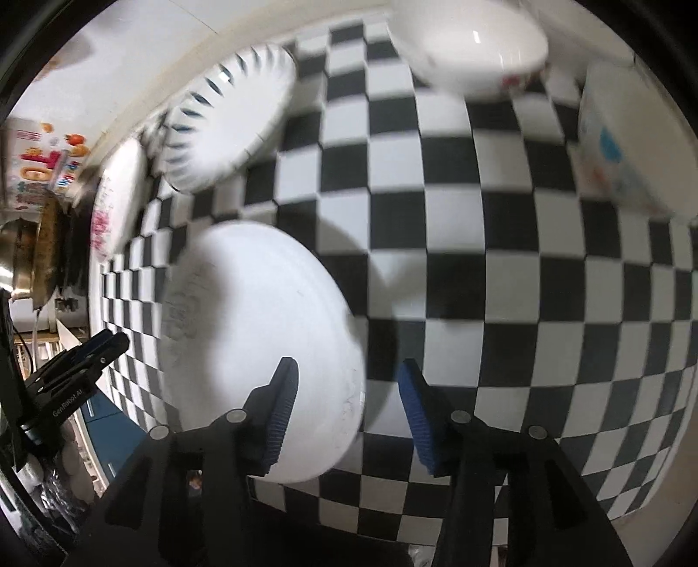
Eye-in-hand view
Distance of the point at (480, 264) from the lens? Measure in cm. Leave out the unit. 14.8
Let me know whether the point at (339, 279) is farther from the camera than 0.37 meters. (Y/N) N
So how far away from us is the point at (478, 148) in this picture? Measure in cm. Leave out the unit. 14.3
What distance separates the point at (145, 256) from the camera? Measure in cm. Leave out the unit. 26.8
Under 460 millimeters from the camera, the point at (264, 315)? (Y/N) Y
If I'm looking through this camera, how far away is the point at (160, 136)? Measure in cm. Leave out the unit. 26.8
